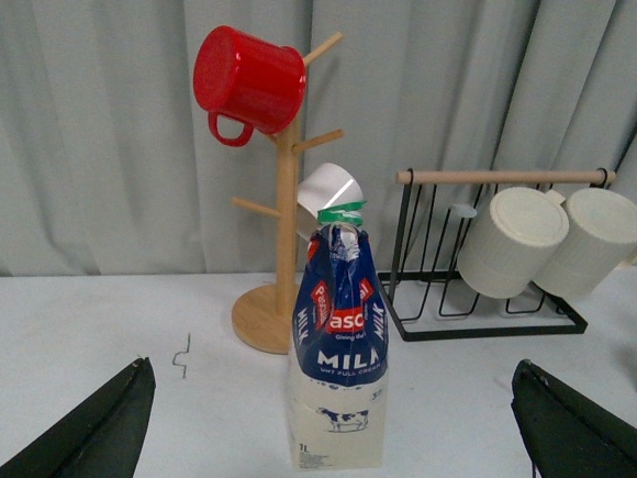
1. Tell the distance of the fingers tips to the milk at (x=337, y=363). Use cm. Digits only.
18.2
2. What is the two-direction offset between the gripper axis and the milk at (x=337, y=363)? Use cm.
2.4 right / 12.0 down
